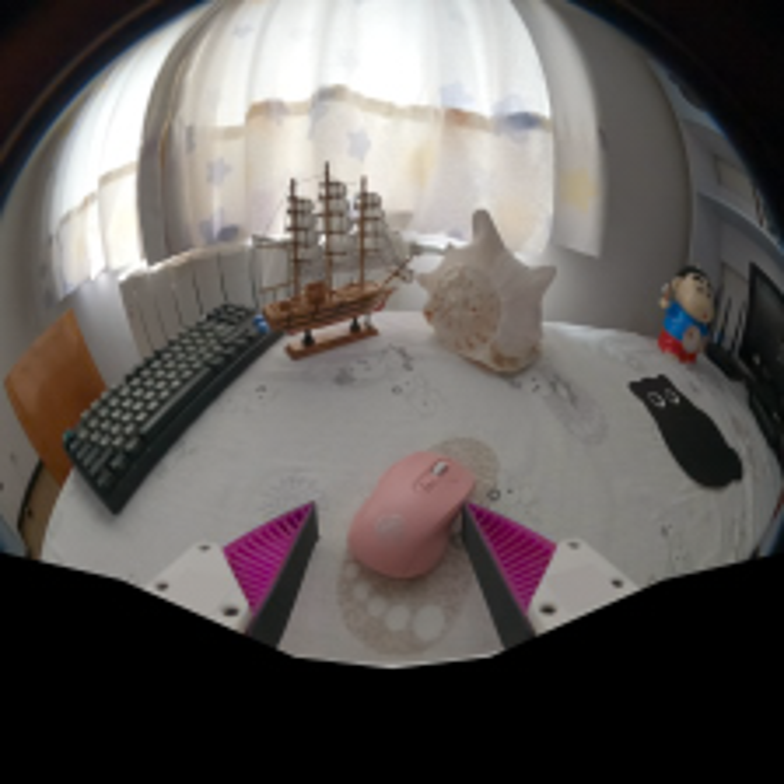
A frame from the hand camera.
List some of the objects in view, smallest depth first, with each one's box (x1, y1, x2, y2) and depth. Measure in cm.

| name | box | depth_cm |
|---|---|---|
| wooden model ship | [262, 164, 413, 360] | 32.6 |
| white conch shell | [416, 210, 556, 371] | 35.3 |
| white radiator | [119, 242, 438, 357] | 61.3 |

